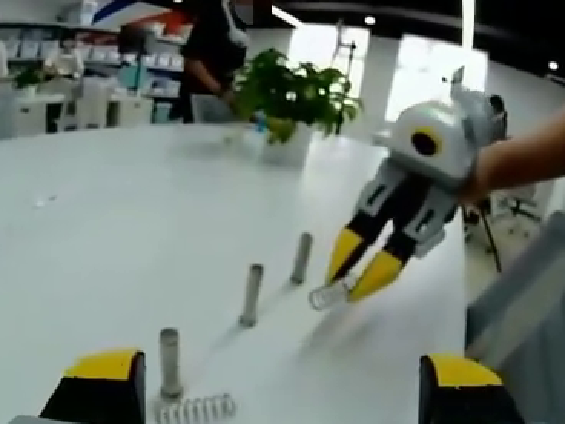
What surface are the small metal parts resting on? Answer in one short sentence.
They are on a smooth white tabletop.
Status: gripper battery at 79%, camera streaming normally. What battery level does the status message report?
79%
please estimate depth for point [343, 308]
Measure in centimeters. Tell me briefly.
32.3 centimetres or so.
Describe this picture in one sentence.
A hand-held gripper with yellow-tipped fingers holds a small metal spring near three upright metal posts, with another spring lying nearby and a leafy plant and a person in the background.
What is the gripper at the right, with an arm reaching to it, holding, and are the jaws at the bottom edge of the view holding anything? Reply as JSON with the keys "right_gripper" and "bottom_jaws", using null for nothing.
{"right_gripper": "metal coil spring", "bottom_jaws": null}
